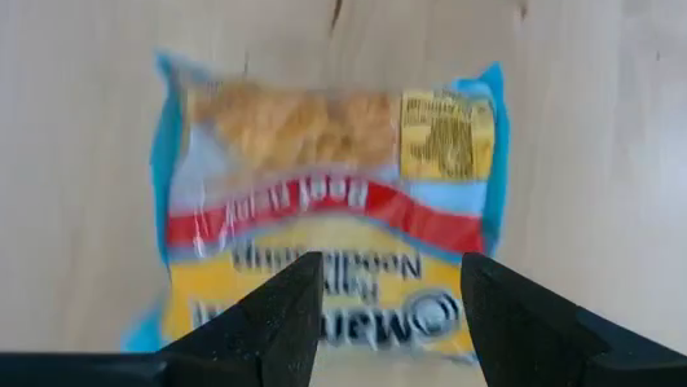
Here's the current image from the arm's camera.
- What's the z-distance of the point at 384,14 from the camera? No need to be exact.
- 0.20 m
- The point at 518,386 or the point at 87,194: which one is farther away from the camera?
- The point at 87,194
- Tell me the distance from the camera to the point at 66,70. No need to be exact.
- 0.18 m
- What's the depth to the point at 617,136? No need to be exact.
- 0.20 m
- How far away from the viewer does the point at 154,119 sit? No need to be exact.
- 0.18 m
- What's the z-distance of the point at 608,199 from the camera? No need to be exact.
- 0.19 m
